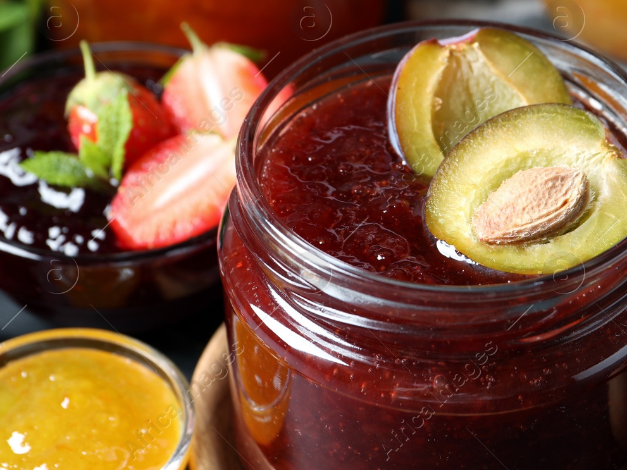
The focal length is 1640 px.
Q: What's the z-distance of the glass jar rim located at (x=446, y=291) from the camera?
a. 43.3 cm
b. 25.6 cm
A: b
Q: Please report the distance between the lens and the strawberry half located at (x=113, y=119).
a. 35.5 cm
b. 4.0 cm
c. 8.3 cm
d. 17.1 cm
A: a
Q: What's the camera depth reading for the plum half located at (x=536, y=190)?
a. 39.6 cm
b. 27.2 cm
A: b
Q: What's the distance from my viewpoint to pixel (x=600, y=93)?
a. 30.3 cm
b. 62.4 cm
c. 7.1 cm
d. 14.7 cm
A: a
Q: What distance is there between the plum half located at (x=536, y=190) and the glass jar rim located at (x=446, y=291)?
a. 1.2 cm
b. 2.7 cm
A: b
